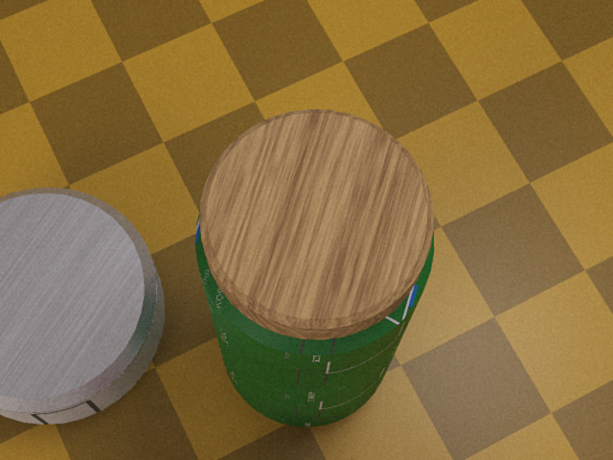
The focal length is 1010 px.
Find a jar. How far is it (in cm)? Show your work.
Location: (313, 261)
Edges: (198, 268), (430, 268)
Size in the image = 430 − 198 = 232 px
Physical size ≈ 6.2 cm
Depth = focal length × physical size ÷ size in the image = 1010 × 6.2 ÷ 232 = 27.0 cm
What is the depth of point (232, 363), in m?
0.331
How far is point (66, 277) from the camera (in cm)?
36.7
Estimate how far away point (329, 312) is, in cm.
24.7
